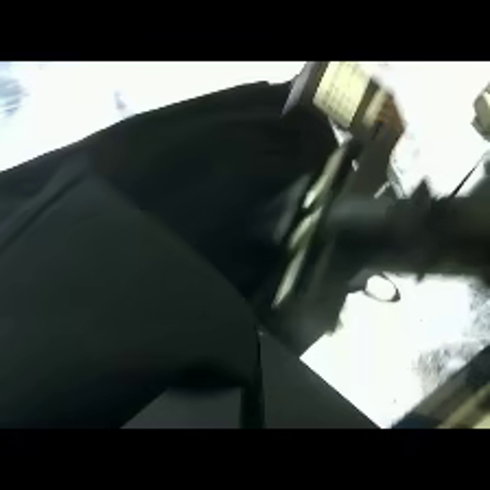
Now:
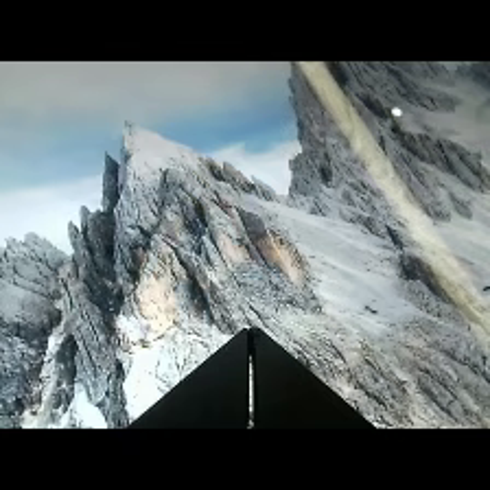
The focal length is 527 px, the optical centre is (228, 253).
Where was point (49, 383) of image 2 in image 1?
out of view
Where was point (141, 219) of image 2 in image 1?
out of view
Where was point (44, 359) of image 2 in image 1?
out of view
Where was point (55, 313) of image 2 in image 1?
out of view
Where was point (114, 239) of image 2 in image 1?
out of view
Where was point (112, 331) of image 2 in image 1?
out of view
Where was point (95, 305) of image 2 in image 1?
out of view
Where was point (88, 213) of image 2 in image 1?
out of view
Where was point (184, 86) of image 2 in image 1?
out of view
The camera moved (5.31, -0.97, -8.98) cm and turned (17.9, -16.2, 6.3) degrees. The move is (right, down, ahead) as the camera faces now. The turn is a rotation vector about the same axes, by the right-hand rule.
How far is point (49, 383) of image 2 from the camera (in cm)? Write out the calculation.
Same point in image 1: out of view, so can't triangulate
Depth by eye ≈ 49.5 cm
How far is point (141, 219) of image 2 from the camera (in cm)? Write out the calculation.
Same point in image 1: out of view, so can't triangulate
Depth by eye ≈ 58.9 cm
